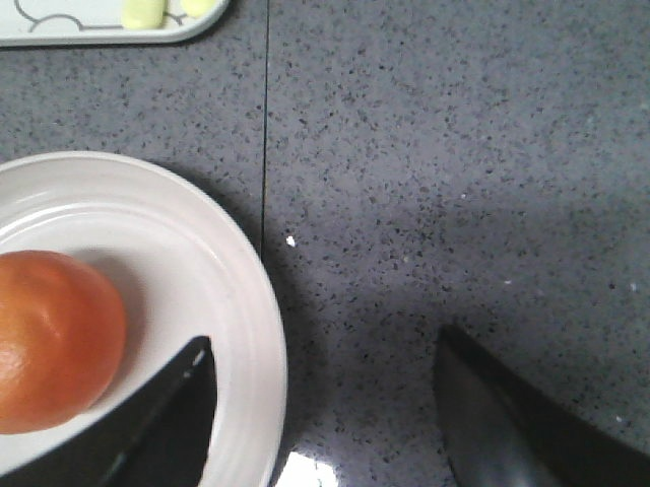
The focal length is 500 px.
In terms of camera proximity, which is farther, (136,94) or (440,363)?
(136,94)

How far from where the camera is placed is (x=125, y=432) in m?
0.07

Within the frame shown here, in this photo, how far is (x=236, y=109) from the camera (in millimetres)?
256

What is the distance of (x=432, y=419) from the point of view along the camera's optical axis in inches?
8.34

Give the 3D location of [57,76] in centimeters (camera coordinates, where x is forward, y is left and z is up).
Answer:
(26.9, 14.1, 8.3)

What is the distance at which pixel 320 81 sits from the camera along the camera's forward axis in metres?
0.26

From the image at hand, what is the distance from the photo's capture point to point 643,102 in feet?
0.79

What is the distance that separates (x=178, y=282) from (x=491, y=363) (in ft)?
0.56

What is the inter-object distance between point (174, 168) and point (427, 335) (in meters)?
0.15

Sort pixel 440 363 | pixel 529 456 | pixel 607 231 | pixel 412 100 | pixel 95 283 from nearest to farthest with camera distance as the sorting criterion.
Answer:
pixel 529 456 < pixel 440 363 < pixel 95 283 < pixel 607 231 < pixel 412 100

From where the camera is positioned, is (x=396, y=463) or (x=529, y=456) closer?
(x=529, y=456)

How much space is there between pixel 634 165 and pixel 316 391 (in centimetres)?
17.9

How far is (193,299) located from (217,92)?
107mm

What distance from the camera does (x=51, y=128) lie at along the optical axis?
0.858ft

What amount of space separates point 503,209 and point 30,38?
0.25 meters

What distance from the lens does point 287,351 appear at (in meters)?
0.22

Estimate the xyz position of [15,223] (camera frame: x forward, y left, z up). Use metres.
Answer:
(0.240, 0.145, 0.004)

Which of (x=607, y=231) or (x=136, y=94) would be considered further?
(x=136, y=94)

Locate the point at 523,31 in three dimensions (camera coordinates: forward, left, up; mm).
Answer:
(257, -103, 102)

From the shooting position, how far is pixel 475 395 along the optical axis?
88mm

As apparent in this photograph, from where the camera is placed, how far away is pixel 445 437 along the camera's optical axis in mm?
108

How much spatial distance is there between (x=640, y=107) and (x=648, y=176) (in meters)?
0.04

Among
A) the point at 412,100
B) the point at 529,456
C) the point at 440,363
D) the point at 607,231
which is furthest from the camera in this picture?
the point at 412,100
